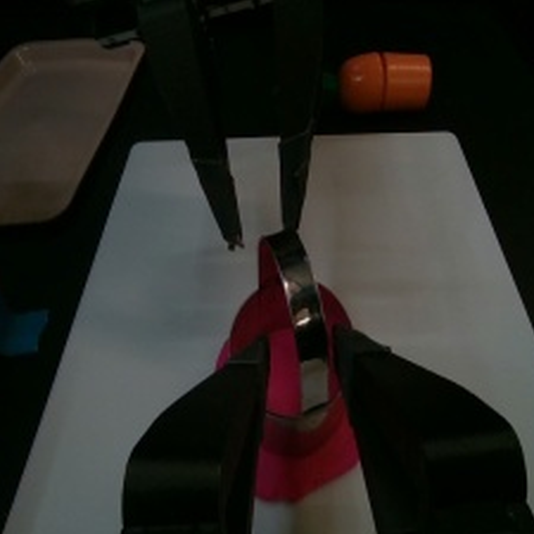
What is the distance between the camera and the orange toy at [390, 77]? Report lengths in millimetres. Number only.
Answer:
289
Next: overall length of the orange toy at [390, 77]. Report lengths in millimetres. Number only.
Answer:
72
